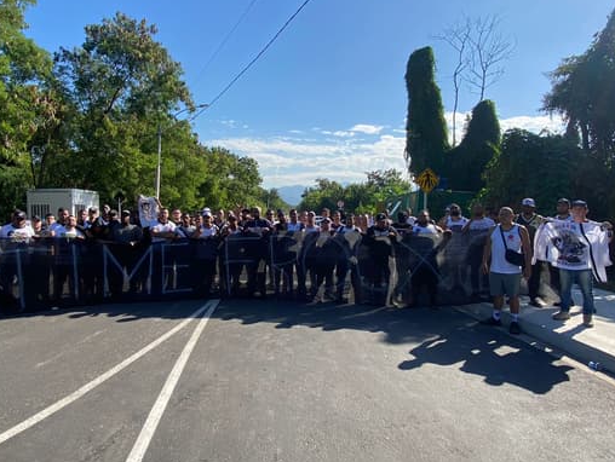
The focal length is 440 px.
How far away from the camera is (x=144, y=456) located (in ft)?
10.2

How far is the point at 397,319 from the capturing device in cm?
748

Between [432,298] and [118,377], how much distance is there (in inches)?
231

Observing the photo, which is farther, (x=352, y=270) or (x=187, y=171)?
(x=187, y=171)

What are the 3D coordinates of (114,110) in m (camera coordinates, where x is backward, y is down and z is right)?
(-26.84, -7.60, -12.21)

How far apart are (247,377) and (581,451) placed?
2.97m

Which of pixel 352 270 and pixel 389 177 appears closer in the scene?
pixel 352 270

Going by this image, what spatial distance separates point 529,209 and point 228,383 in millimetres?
6780

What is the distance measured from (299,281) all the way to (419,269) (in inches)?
93.3

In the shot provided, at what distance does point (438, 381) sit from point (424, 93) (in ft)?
108

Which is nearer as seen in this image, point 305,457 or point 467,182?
point 305,457

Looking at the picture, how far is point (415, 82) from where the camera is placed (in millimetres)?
34836

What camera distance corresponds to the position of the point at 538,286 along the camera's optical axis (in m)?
8.42

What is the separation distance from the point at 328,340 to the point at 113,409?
309 centimetres

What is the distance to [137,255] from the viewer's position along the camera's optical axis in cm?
900

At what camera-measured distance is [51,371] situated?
476cm

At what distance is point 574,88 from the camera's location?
14.2 meters

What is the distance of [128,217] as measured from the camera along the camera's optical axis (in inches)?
369

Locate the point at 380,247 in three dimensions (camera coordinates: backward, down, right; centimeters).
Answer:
(-854, 31, 139)

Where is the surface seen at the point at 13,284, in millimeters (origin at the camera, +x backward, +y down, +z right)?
(-7902, 1014, -5526)

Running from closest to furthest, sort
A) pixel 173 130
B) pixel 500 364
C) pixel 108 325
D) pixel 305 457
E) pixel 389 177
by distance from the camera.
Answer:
pixel 305 457 < pixel 500 364 < pixel 108 325 < pixel 173 130 < pixel 389 177

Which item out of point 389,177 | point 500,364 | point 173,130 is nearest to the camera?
point 500,364

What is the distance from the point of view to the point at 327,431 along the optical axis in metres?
3.58
